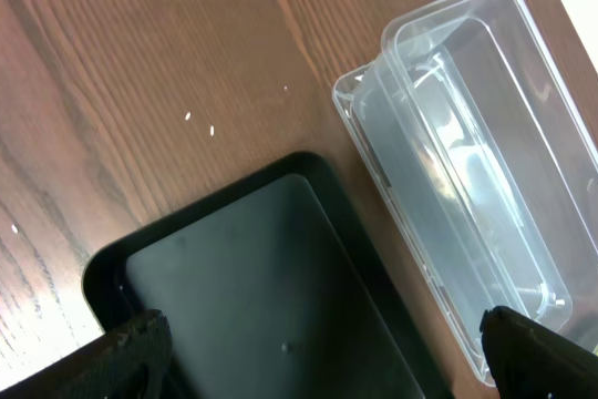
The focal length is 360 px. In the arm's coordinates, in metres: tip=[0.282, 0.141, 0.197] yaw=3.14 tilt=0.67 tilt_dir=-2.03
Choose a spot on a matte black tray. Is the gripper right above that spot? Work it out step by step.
Matte black tray: pixel (256, 266)
Where the gripper would land: (237, 274)
Error right in the picture ≈ 0.015 m
Error up in the picture ≈ 0.007 m
Picture right, in the arm's axes = (cos(yaw), sin(yaw)) = (cos(3.14), sin(3.14)) = (-1.000, 0.002)
Picture up, in the arm's axes = (-sin(yaw), cos(yaw)) = (-0.002, -1.000)
Move = error right · picture right + error up · picture up = 0.015 · (-1.000, 0.002) + 0.007 · (-0.002, -1.000) = (-0.015, -0.007) m
Target = tip + move = (0.282, 0.141) + (-0.015, -0.007) = (0.267, 0.134) m
Distance to move = √((-0.015)² + (-0.007)²) = 0.017 m
Lined up (within 0.02 m)? 0.017 < 0.02, so yes
